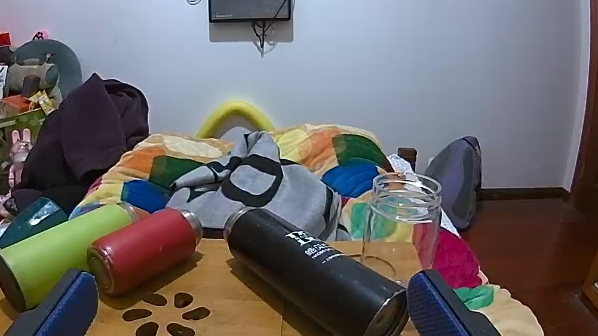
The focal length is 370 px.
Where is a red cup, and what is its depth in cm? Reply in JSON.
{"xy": [144, 252], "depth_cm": 34.7}
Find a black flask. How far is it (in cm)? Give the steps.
Location: (317, 275)
Opposite edges: (296, 308), (332, 247)
Span in the image = √((332 − 296)² + (308 − 247)²) = 71 px
Physical span ≈ 5.9 cm
Distance = focal length × physical span ÷ span in the image = 370 × 5.9 ÷ 71 = 30.7 cm
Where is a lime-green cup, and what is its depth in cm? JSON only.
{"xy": [55, 255], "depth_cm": 32.6}
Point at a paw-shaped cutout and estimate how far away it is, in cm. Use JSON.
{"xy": [168, 314], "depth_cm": 32.0}
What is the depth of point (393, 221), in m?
0.285
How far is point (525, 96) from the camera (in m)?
1.723
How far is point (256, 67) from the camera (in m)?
1.854
